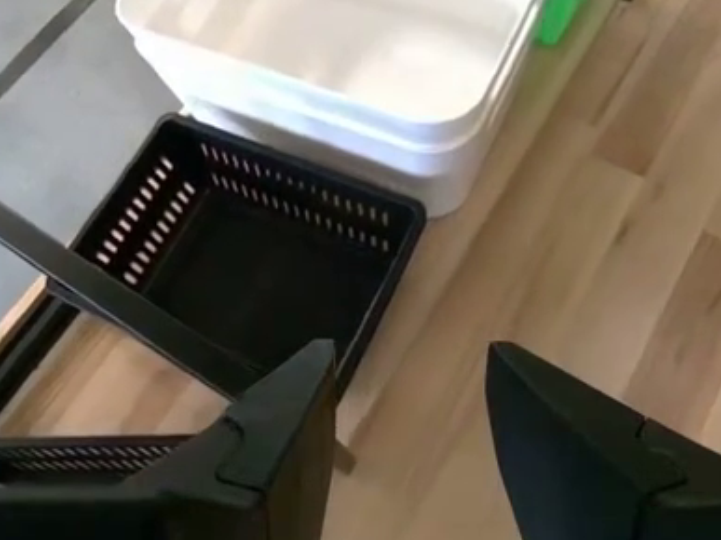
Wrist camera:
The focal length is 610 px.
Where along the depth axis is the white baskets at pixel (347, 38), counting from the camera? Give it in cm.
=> 41.3 cm
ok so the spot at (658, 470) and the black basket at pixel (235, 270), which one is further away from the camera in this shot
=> The black basket at pixel (235, 270)
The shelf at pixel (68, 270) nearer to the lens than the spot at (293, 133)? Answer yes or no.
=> Yes
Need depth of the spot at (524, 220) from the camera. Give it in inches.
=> 15.4 in
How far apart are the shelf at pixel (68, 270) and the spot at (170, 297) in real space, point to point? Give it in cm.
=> 12.7 cm
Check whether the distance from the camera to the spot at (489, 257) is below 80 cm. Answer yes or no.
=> Yes
